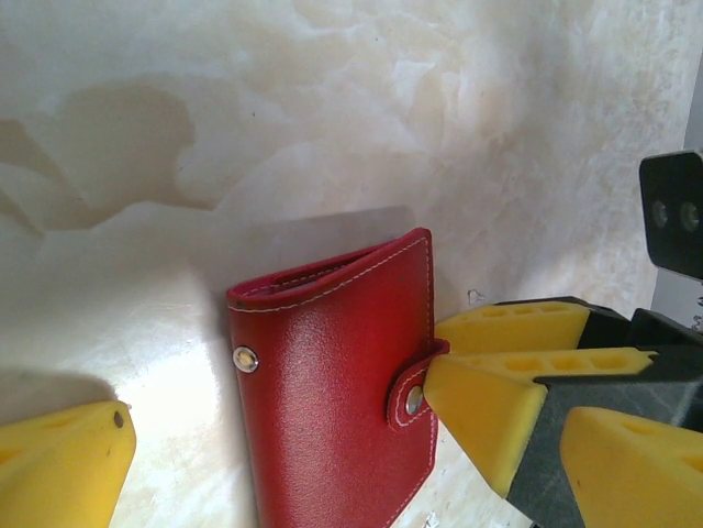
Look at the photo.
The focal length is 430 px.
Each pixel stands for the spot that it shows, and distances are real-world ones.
Next, the distance between point (590,143) and point (455,26).
Answer:
Around 6.5 in, point to point.
Order point (359,451) and point (590,143) by distance to the camera: which is closest?
Answer:
Closer: point (359,451)
Please tell me the depth of point (455,26) as seen from the camera.
Answer:
It's roughly 6.0 in from the lens.
Depth ordering question: point (34,462) in front of point (626,100) relative to the camera? Reply YES or NO.
Answer:
YES
How far back from the lens is point (210,213)?
Answer:
The camera is 4.0 in from point (210,213).
